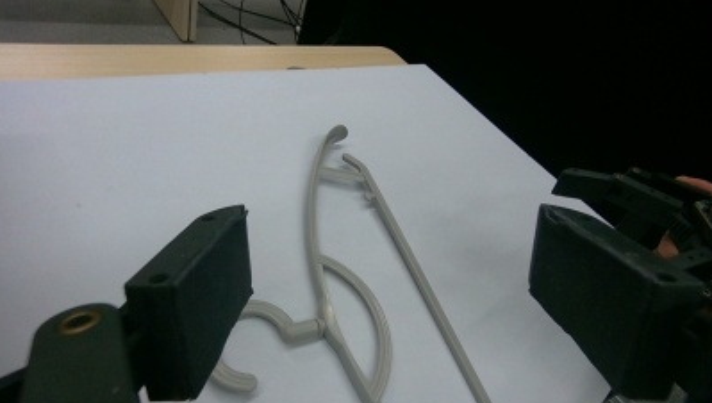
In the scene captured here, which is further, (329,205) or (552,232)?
(329,205)

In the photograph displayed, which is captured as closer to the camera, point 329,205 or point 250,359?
point 250,359

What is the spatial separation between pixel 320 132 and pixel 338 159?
0.044 metres

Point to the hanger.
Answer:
[354,280]

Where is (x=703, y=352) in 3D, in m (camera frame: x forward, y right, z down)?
(0.063, 0.057, 0.025)

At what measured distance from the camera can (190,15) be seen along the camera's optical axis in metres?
1.610

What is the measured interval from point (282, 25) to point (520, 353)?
205.0 cm

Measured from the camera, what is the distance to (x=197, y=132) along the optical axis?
0.375m

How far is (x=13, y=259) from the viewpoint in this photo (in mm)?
241

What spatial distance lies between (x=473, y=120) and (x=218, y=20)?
5.435ft

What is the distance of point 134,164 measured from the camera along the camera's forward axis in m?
0.323

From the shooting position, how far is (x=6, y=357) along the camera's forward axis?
20.7 cm

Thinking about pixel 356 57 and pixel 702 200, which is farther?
pixel 356 57

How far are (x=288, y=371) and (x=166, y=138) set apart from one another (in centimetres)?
23.7

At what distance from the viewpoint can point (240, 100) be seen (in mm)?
434

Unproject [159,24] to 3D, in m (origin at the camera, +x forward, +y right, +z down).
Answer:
(1.716, -0.878, -0.795)

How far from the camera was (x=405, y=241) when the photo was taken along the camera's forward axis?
367mm

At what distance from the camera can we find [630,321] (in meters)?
0.070
